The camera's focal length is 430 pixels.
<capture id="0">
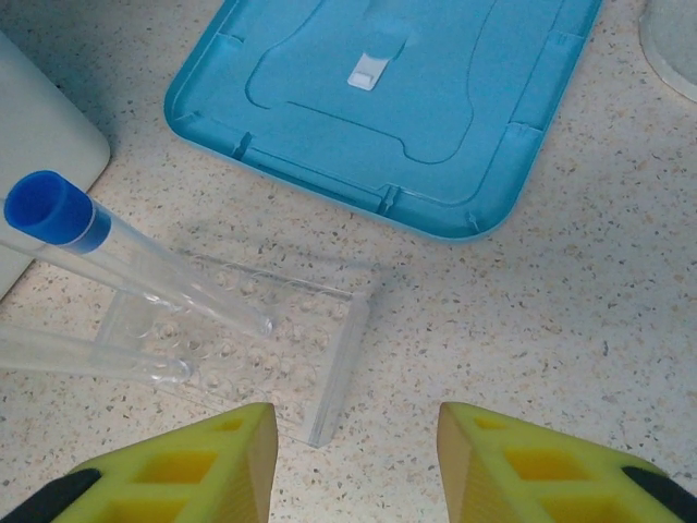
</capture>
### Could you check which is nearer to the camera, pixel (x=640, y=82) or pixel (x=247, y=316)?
pixel (x=247, y=316)

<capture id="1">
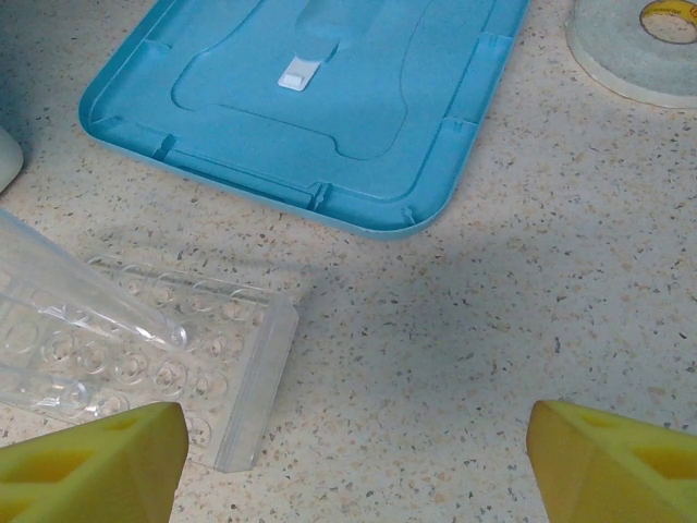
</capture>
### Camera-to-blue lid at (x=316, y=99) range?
roughly 27 cm

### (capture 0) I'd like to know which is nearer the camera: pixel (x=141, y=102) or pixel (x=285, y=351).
pixel (x=285, y=351)

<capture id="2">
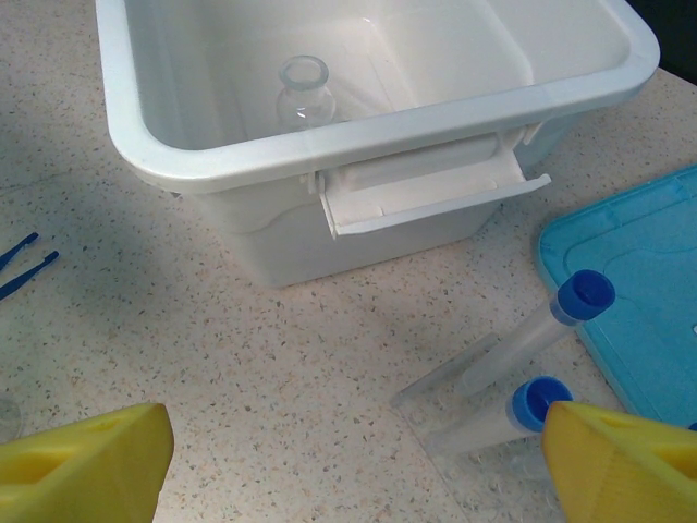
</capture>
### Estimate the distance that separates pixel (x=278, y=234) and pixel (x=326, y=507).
roughly 17 cm

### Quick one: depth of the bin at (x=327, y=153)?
roughly 15 cm

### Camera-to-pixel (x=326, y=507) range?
roughly 25 cm

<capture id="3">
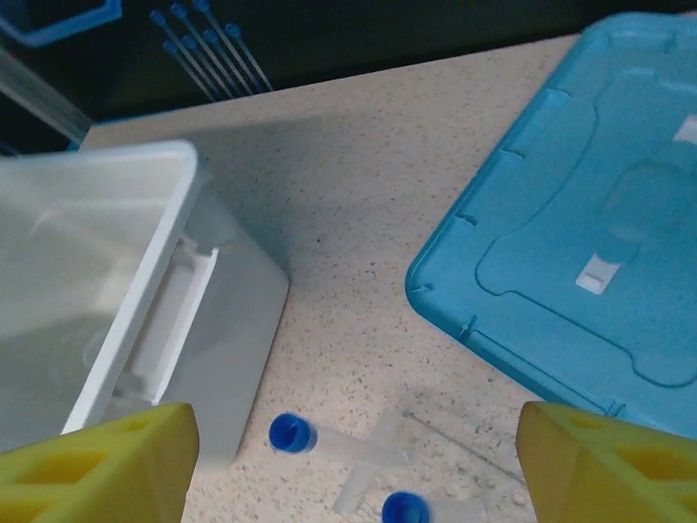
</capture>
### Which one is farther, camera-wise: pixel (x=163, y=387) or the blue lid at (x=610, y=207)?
the blue lid at (x=610, y=207)

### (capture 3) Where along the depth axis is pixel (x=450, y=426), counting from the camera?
roughly 31 cm

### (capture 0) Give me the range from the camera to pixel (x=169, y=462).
roughly 7 cm

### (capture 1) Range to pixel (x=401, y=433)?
roughly 19 cm

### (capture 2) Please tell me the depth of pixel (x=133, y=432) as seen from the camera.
roughly 8 cm

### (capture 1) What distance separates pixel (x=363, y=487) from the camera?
roughly 19 cm

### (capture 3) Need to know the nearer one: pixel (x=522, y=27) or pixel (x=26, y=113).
pixel (x=522, y=27)

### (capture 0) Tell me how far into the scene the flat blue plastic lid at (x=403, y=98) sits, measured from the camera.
roughly 28 cm

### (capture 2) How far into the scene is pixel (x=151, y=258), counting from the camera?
roughly 32 cm

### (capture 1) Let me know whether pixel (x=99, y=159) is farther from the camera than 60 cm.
no

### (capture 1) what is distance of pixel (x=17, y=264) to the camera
roughly 12 cm

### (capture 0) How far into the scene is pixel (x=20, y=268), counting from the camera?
roughly 27 cm

